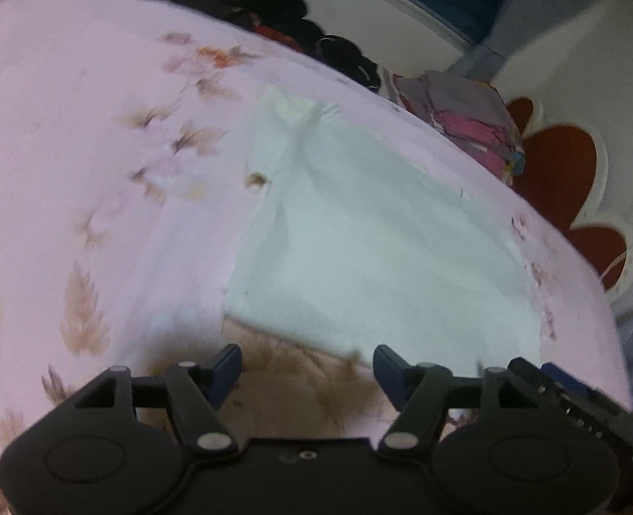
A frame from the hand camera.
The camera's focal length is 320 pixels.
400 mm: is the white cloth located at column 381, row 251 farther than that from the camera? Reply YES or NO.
NO
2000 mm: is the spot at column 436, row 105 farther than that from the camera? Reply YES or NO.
NO
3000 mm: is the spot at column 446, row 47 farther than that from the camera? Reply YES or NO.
NO
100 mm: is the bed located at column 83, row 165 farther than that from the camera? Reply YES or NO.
YES
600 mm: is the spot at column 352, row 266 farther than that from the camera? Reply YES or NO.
NO
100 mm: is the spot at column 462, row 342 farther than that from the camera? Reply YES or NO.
YES
